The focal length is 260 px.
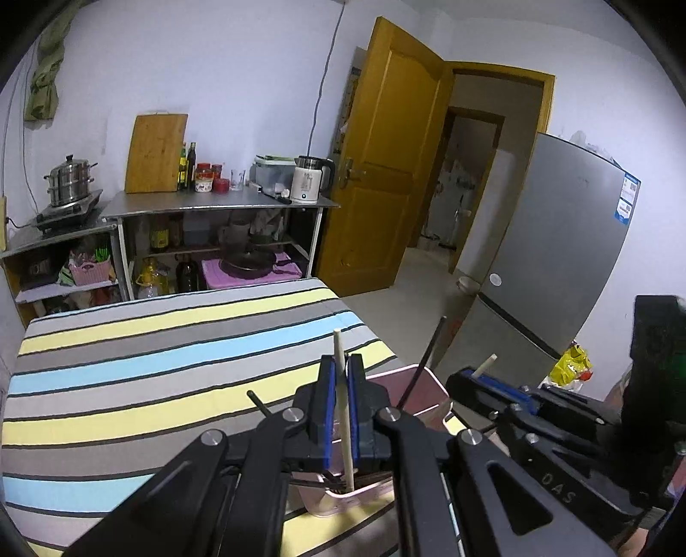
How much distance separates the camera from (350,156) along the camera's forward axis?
1315 mm

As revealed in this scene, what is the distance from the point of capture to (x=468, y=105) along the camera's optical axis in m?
2.160

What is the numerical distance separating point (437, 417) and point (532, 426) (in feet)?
0.571

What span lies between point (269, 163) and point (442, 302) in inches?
71.41

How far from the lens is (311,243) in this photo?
55.84 inches

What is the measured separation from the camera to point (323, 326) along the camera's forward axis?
514mm

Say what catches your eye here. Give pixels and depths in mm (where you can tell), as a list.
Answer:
- yellow door [386, 163]: 1477 mm
- pale wooden chopstick [344, 411]
- striped cloth [150, 369]: 320 mm
- pink basket [433, 388]: 253 mm

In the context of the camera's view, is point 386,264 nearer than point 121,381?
No

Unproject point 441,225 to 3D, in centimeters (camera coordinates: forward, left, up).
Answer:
(359.2, -151.2, 100.6)

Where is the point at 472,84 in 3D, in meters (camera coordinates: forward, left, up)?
(2.015, -1.530, 2.400)

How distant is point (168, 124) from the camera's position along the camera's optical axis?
91.9 cm

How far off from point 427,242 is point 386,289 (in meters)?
1.621

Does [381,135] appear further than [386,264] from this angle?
No

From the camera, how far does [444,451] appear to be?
0.064 m

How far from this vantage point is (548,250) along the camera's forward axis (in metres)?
0.747

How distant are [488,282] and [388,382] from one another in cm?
95.2

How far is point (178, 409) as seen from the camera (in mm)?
283

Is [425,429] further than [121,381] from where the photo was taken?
No
